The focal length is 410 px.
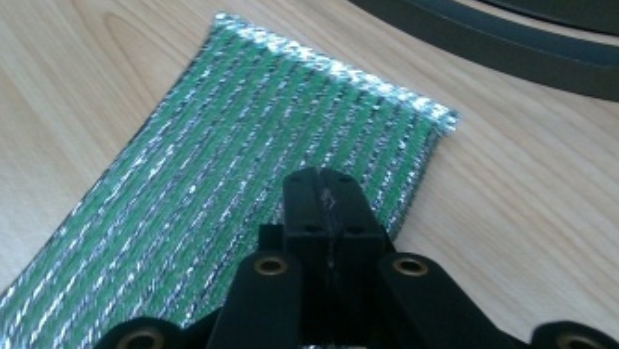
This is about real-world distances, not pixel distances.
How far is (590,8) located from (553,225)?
2.69 inches

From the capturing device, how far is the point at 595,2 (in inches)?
5.13

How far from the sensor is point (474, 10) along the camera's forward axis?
153mm

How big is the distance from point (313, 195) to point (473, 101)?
0.305 feet

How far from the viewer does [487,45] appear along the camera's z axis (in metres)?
0.158

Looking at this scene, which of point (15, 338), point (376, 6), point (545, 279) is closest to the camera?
point (15, 338)

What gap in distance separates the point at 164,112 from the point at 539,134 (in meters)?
0.136

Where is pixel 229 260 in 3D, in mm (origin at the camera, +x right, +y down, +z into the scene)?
(-24, 26, 118)

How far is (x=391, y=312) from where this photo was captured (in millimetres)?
67

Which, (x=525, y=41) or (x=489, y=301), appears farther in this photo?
(x=525, y=41)

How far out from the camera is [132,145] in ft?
0.453

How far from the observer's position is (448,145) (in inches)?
5.81

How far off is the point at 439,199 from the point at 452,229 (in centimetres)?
1.1

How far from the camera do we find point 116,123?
0.466ft

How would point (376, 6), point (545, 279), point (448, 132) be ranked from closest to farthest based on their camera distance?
point (545, 279)
point (448, 132)
point (376, 6)

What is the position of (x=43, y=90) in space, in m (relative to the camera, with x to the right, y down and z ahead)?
(-0.102, -0.032, 0.147)

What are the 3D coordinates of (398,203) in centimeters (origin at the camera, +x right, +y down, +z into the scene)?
(2.9, 1.0, 13.5)

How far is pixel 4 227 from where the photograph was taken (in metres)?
0.121

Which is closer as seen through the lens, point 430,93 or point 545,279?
point 545,279

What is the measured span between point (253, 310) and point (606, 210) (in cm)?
13.2

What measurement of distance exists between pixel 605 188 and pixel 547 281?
0.042 meters

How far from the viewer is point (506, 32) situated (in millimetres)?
153

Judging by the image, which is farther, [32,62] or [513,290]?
[32,62]
